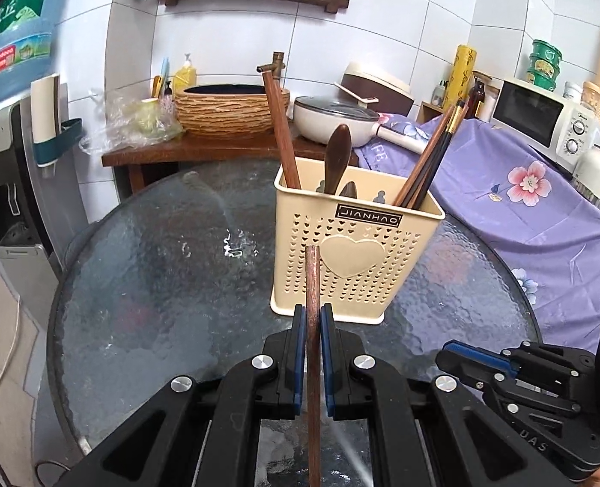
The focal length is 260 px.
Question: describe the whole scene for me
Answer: A robot gripper is holding a thin brown wooden stick over a round dark glass table. A cream perforated holder with wooden utensils stands on the table. Behind it are a woven basket, a lidded pan, a purple floral cloth and a white microwave against a tiled wall.

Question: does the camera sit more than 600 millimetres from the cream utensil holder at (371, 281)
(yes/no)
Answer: no

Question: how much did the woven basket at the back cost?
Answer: Can't tell the basket's price from a photo.

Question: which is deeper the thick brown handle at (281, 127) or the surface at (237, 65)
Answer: the surface at (237, 65)

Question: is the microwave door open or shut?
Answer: shut

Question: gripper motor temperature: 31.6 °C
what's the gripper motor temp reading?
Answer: 31.6 °C

